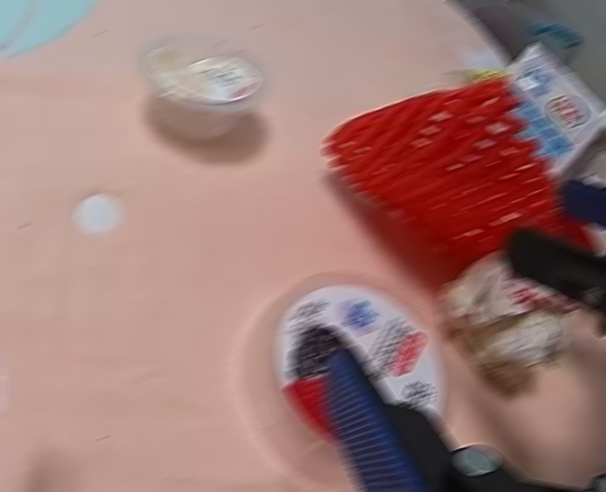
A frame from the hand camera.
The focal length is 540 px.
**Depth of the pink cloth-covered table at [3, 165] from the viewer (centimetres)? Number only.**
21.9

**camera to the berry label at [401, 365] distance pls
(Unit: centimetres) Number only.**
21.4

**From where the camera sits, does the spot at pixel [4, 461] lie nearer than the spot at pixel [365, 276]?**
yes

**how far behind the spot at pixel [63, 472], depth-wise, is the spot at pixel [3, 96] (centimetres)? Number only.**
9.6

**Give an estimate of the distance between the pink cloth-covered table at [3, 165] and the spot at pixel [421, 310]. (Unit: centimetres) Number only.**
20.3

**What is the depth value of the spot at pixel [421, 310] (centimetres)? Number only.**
23.8

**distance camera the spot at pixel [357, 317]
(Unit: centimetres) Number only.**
22.1

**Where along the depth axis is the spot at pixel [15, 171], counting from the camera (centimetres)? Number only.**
21.9

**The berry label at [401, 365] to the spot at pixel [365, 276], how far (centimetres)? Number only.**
4.4

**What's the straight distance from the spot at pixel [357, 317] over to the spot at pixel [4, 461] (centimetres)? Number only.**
14.4

